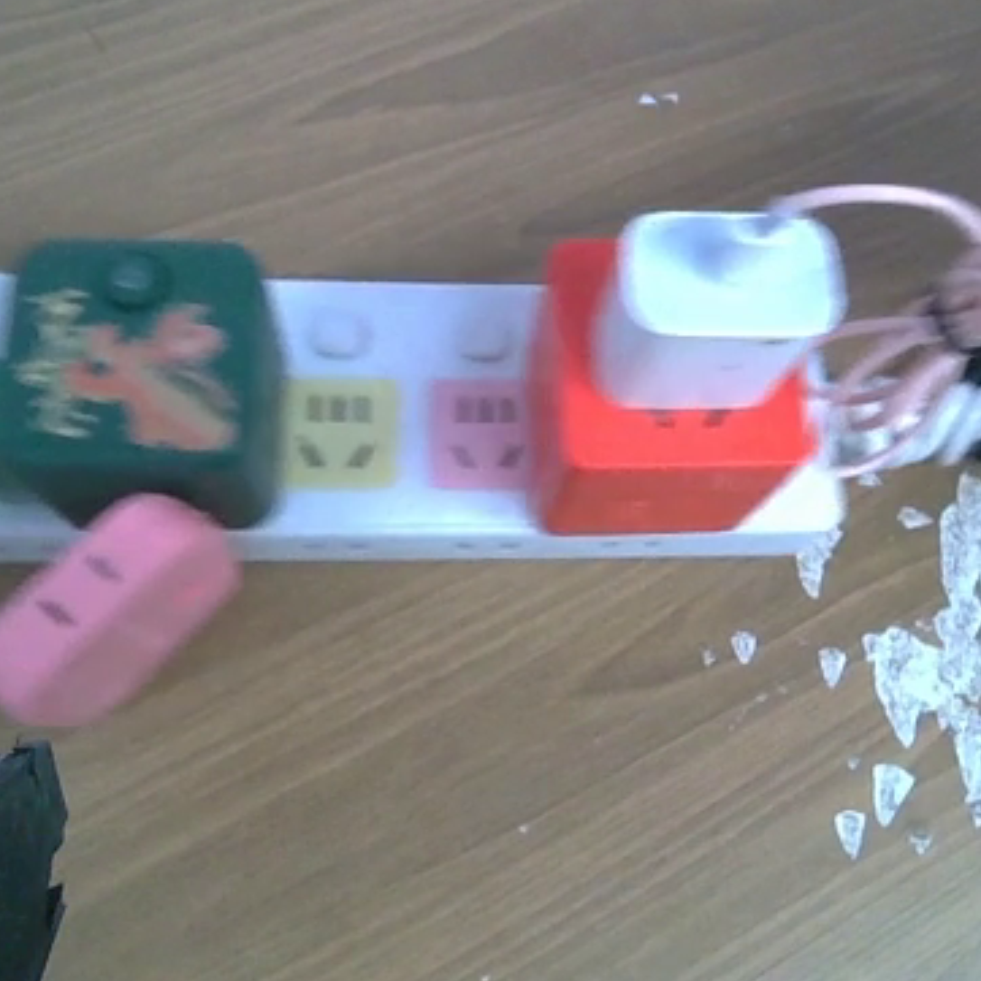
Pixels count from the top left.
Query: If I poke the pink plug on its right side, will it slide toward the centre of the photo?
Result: No.
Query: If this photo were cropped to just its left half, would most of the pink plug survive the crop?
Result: Yes.
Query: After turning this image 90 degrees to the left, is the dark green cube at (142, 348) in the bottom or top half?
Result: Bottom.
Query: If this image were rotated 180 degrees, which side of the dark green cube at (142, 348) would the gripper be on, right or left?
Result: Left.
